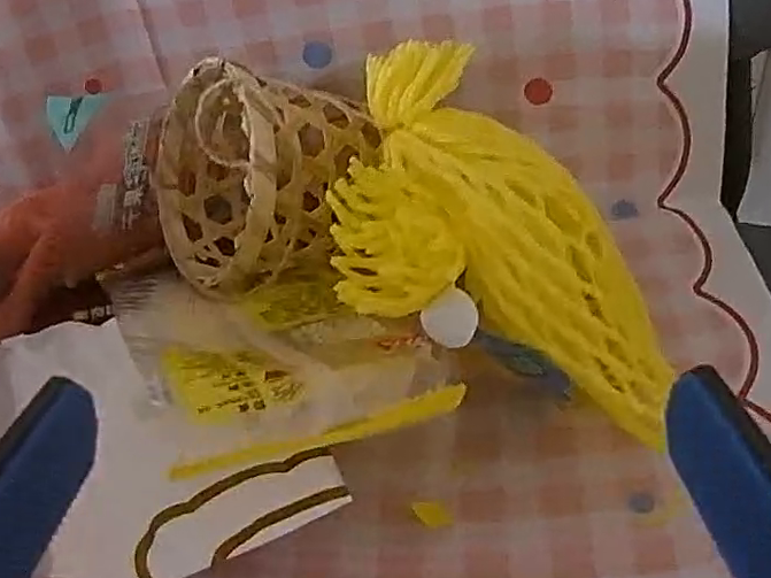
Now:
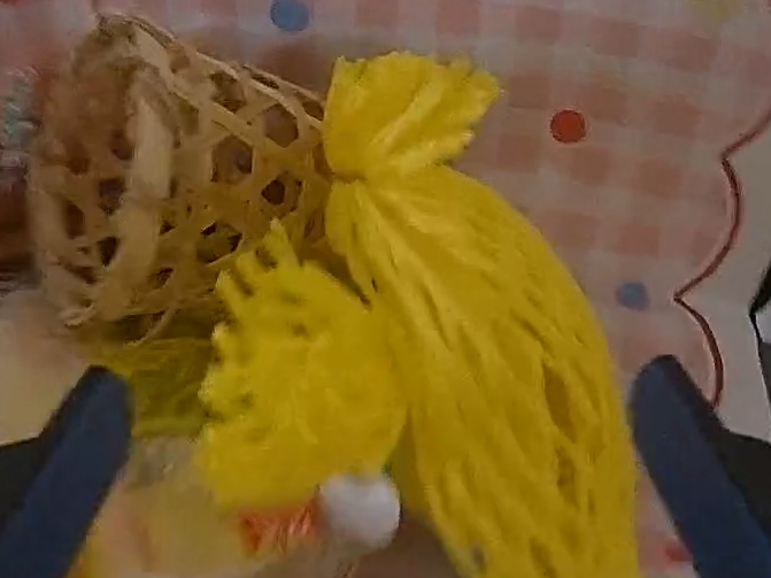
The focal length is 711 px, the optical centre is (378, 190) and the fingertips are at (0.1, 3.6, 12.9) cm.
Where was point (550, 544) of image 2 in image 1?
[582, 313]
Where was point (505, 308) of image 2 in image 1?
[510, 169]
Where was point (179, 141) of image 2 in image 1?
[277, 126]
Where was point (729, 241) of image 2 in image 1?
[686, 149]
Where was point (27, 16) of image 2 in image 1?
[110, 100]
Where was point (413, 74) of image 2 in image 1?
[417, 52]
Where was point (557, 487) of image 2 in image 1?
[573, 268]
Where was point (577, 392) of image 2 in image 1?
[568, 206]
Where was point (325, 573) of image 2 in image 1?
[438, 428]
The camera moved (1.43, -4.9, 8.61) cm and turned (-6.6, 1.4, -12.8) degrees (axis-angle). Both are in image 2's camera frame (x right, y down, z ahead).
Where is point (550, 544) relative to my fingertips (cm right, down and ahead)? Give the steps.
In image 1: (582, 313)
Lens distortion: too large to triangulate
Estimated depth ≈ 13.6 cm
Right of the camera ≈ 3.7 cm
Down from the camera ≈ 7.6 cm
Offset = (right, down, depth) - fingertips = (3.7, 7.6, 13.6) - (0.1, 3.6, 12.9) = (3.6, 4.0, 0.7) cm
Between the fingers? no
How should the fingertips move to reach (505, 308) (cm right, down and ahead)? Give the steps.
In image 1: (510, 169)
Lens distortion: small
Corrected for the turn = (510, 169) rotated by (6.6, -1.4, 12.8) degrees = (504, 115)
Shift in y = 115 - 308 = -193 px
Pixels from centre = 115 - 190 = -75 px
Depth = (focal length * move down - pixels from centre * move ahead) / shift = (711 * (-4.9) - (-75) * 8.61) / (-193) = (-3483.9 - (-645.75)) / (-193) = -2838.15 / (-193) = 14.7 cm
Right of the camera = (x - centre x) * depth / focal length = (505 - 378) * 14.7 / 711 = 2.6 cm
Down from the camera = (y - centre y) * depth / focal length = (308 - 190) * 14.7 / 711 = 2.4 cm
Offset = (right, down, depth) - fingertips = (2.6, 2.4, 14.7) - (0.1, 3.6, 12.9) = (2.5, -1.2, 1.8) cm
Between the fingers? no
